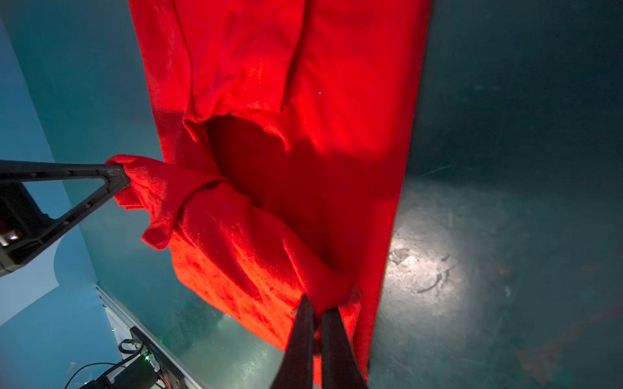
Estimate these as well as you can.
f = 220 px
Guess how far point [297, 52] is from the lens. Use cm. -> 10.8
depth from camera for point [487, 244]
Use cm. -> 10.7
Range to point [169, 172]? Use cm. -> 14.6
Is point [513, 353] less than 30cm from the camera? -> Yes
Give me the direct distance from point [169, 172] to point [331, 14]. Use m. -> 0.131
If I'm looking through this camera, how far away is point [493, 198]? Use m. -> 0.101
